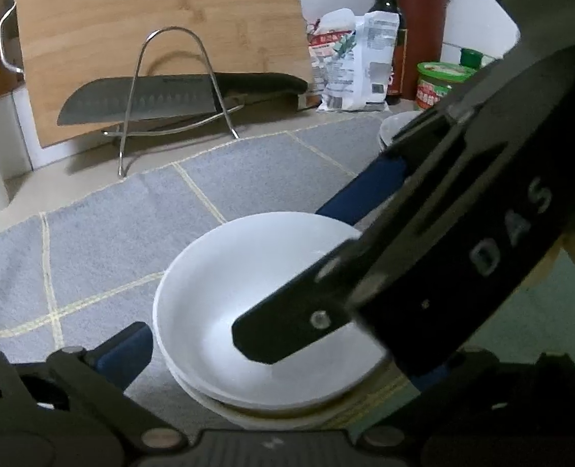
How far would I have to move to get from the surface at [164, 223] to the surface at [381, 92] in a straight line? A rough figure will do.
I get 38cm.

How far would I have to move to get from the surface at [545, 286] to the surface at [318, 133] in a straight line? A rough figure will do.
I get 32cm.

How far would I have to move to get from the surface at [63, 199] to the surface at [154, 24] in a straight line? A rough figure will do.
I get 21cm.

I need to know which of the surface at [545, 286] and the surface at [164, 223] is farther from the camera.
The surface at [164, 223] is deeper.

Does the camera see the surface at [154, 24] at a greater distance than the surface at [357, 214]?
yes

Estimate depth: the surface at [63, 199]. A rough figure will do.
34cm or so.

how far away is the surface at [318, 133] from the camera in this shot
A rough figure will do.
Its depth is about 46cm.

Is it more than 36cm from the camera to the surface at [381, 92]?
yes

